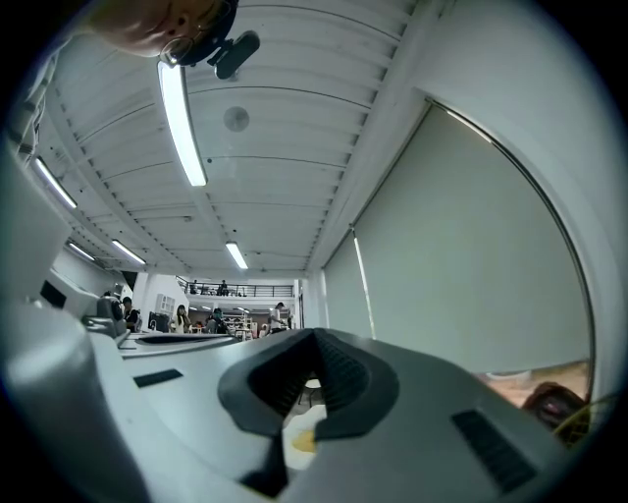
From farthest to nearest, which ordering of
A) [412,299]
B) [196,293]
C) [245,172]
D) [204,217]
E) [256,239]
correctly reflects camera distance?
[196,293], [256,239], [204,217], [245,172], [412,299]

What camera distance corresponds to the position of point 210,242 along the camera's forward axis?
2694 millimetres

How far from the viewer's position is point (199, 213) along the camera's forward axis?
198.3 centimetres

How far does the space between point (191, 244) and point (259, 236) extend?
161.4 centimetres

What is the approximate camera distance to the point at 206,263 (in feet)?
11.516

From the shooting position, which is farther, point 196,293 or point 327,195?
point 196,293

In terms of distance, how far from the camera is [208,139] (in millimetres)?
1101

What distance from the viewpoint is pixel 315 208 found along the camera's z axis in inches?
88.34

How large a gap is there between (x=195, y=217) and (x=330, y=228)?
2.248 meters

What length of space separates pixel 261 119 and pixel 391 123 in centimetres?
116.9

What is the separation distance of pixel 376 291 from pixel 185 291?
6.271m

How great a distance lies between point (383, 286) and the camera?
1442mm

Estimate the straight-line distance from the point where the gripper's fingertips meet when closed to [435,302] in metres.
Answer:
1.153

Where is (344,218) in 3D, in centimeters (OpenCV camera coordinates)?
(42.7, -50.9, 207.9)

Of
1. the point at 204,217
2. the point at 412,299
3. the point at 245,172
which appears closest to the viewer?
the point at 412,299

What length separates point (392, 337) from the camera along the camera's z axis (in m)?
1.209

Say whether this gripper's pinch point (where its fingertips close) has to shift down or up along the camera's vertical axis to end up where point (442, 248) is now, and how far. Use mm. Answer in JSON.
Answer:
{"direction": "up", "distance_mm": 93}

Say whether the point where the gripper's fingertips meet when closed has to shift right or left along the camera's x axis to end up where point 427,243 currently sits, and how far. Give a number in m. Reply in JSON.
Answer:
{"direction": "right", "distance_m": 0.832}

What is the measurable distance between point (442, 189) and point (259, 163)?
175.3 centimetres

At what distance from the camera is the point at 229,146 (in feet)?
4.037

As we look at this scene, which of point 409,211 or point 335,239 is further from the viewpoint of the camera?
point 335,239

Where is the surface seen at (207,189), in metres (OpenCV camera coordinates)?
(-1.432, -0.864, 1.631)

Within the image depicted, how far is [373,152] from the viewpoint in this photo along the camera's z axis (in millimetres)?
1228

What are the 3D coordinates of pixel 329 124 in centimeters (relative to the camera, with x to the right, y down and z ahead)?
(13.7, -127.0, 117.9)

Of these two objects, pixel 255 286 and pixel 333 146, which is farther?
pixel 255 286

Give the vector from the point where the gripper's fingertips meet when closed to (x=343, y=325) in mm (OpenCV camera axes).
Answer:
(487, 1145, 2213)

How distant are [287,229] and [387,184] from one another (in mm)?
1803
